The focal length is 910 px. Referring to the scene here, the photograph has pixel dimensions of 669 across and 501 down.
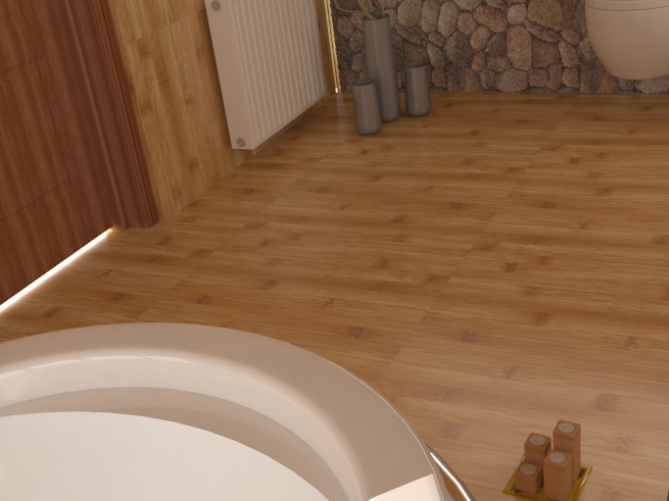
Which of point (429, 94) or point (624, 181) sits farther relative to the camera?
point (429, 94)

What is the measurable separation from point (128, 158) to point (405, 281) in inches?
44.6

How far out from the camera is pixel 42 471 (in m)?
1.24

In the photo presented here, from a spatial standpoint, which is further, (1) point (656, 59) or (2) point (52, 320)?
(1) point (656, 59)

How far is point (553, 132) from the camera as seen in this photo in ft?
11.9

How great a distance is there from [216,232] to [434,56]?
1567 mm

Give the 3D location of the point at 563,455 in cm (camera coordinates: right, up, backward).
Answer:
(45, -40, -180)

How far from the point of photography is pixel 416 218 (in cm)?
307

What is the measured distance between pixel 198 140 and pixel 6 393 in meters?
2.36

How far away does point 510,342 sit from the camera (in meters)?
2.34

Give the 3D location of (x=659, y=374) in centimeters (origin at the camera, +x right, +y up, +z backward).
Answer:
(76, -29, -214)

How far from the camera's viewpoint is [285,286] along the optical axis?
2762 mm

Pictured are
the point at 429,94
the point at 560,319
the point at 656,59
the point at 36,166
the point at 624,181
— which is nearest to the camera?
the point at 560,319

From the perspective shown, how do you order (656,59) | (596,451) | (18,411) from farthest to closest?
(656,59) > (596,451) > (18,411)

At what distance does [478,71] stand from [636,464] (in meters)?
2.57

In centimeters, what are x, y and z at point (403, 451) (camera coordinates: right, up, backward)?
(7, -21, -94)

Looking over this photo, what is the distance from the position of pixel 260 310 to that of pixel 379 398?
64.5 inches

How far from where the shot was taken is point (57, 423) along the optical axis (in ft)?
4.02

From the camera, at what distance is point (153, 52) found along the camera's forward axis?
3182 mm

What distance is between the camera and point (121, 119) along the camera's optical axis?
310 centimetres

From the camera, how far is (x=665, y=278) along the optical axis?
8.30 ft

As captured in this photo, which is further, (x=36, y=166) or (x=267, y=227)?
(x=267, y=227)

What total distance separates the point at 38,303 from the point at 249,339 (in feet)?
6.18
